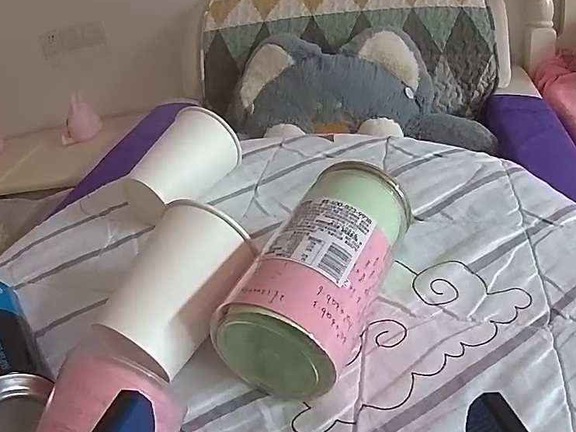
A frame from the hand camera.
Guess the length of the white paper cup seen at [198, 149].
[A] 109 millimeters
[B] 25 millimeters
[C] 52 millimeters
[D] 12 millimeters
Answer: A
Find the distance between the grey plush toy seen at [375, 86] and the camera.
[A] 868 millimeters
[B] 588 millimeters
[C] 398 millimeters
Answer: A
